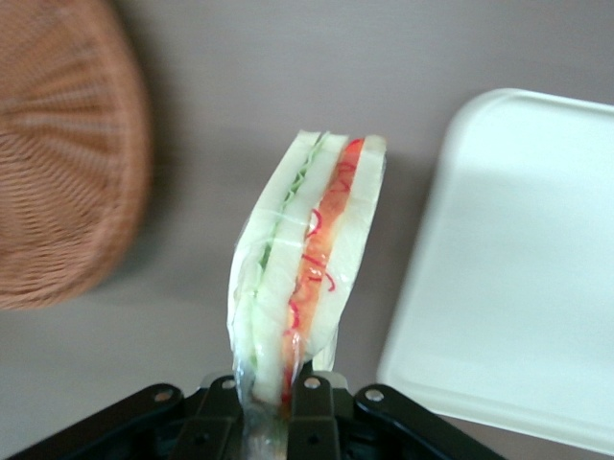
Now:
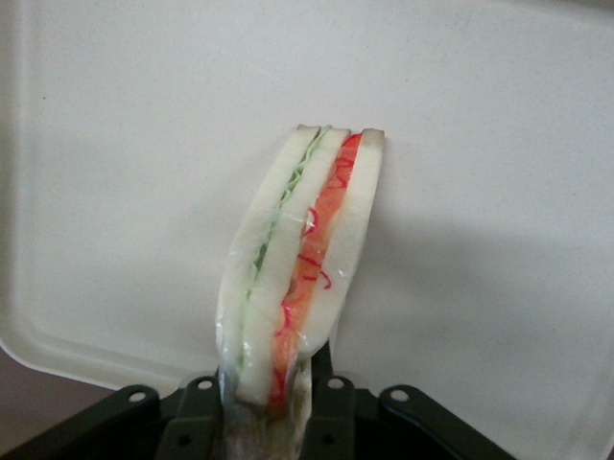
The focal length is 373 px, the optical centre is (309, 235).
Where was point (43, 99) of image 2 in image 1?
[443, 227]
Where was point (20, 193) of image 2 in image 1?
[409, 289]
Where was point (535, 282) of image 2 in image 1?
out of view
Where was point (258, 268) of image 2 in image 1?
moved
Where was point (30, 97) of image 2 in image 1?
[433, 225]
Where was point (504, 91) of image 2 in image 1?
out of view
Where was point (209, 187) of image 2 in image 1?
[565, 286]
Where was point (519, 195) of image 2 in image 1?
out of view
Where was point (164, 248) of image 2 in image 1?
[517, 326]
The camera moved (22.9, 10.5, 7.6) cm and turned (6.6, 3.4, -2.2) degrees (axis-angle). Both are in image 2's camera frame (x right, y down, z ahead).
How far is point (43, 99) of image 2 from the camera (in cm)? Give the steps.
Same point in image 1: (443, 227)
Lens distortion: small
Corrected for the turn = (443, 227) rotated by (-6.6, -3.4, 2.2) degrees = (418, 274)
Shift in x = 418 − 43 = 375 px
Pixels from centre = 418 − 309 = 109 px
Depth = (focal length × move right − pixels from centre × move ahead) / shift = (373 × 22.9 − 109 × 7.6) / 375 = (8541.7 − 828.4) / 375 = 7713.3 / 375 = 20.6 cm
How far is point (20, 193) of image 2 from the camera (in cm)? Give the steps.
Same point in image 1: (409, 289)
Lens distortion: small
Corrected for the turn = (409, 289) rotated by (-6.6, -3.4, 2.2) degrees = (385, 336)
Shift in x = 385 − 20 = 365 px
Pixels from centre = 385 − 309 = 76 px
Depth = (focal length × move right − pixels from centre × move ahead) / shift = (373 × 22.9 − 76 × 7.6) / 365 = (8541.7 − 577.6) / 365 = 7964.1 / 365 = 21.8 cm
